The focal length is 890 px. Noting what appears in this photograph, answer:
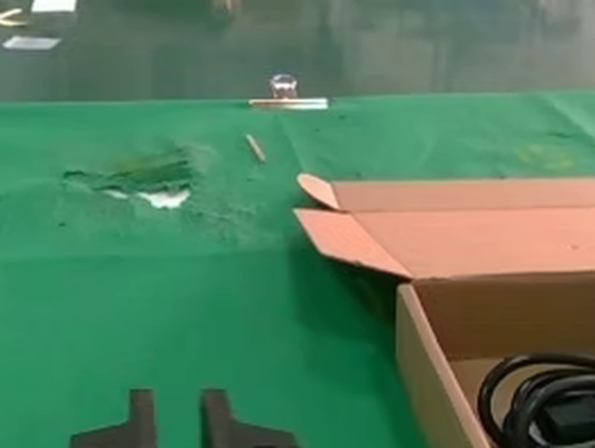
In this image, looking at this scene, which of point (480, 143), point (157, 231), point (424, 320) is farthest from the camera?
point (480, 143)

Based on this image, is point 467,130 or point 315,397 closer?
point 315,397

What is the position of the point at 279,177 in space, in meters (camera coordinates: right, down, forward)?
(-0.015, -0.036, 0.695)

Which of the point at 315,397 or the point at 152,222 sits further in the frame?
the point at 152,222

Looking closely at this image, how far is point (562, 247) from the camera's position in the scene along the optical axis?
55.1cm

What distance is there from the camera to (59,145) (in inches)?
28.10

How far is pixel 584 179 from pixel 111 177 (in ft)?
1.142

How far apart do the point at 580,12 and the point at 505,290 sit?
10.455 feet

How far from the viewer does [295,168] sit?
71.1cm

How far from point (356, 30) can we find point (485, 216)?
8.791ft

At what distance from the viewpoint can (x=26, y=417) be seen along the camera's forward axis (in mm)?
445

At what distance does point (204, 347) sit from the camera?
50.6cm

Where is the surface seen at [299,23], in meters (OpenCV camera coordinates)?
(0.010, -0.735, 3.253)

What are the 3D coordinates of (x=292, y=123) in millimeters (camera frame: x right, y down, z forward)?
(-5, -89, 793)

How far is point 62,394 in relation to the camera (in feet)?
1.519

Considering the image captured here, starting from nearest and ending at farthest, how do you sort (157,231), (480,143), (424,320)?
(424,320) → (157,231) → (480,143)

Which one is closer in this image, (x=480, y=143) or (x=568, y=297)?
(x=568, y=297)

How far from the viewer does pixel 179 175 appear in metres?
0.684

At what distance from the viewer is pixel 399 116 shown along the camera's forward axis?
0.828 metres

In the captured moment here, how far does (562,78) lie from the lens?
290.7 cm

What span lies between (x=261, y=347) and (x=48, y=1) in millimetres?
3136

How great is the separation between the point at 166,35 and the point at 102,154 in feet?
8.150

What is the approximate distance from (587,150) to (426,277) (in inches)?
13.86
